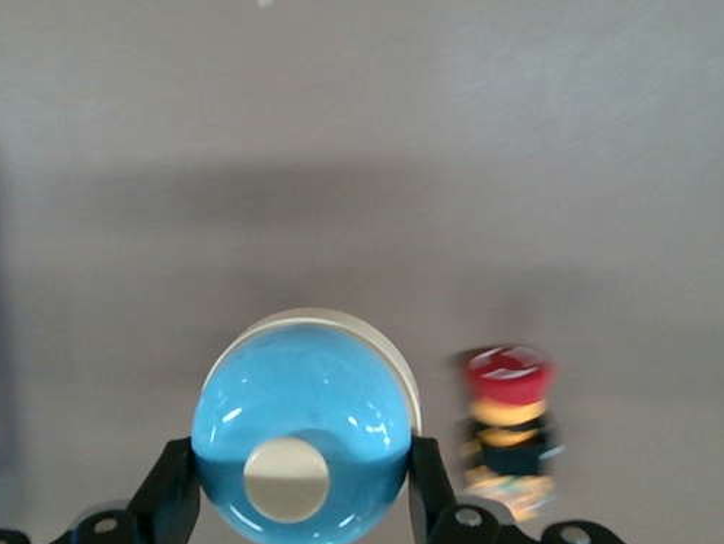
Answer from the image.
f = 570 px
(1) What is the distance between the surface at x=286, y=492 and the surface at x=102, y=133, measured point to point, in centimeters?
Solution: 22.4 cm
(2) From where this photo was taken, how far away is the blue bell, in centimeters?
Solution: 13.1 cm
